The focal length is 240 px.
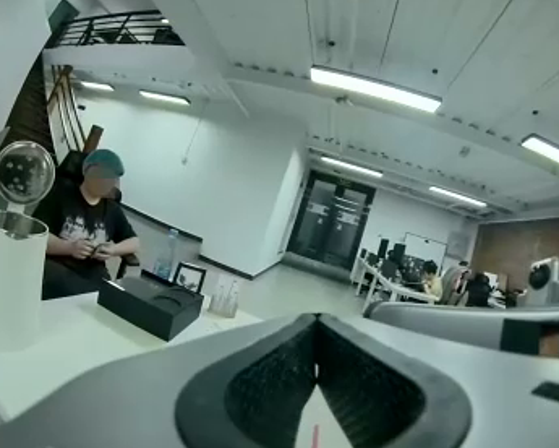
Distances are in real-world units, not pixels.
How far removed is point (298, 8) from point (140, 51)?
3.24m

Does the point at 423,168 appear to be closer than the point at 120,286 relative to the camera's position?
No

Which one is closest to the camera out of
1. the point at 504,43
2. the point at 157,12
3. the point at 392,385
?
the point at 392,385

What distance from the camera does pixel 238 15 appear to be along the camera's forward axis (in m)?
1.92

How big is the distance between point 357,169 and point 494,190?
9.437ft

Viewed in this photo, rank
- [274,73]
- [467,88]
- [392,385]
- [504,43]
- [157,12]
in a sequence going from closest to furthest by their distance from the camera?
[392,385] < [504,43] < [467,88] < [274,73] < [157,12]

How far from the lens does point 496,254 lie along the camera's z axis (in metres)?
4.03

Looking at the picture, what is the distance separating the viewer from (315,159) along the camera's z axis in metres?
4.67

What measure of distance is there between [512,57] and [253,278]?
4350mm

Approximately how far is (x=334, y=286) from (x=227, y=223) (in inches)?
94.98

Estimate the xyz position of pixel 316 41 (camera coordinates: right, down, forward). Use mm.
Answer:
(317, -1766, 1977)

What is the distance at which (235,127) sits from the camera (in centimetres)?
418.8

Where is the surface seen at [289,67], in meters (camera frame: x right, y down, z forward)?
(0.073, -1.851, 2.565)

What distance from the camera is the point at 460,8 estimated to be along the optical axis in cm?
101.9

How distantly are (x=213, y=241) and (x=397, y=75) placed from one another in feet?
12.06

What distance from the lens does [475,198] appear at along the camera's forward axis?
144.09 inches

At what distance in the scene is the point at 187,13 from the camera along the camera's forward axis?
1923 millimetres

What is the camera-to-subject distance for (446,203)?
4.19 m

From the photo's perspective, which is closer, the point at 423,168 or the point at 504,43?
the point at 504,43

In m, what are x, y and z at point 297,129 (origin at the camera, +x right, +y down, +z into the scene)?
(0.282, -1.628, 3.997)

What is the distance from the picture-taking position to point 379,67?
2005mm

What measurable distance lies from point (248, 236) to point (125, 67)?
12.357 feet

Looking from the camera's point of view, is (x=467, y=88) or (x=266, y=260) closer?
(x=467, y=88)
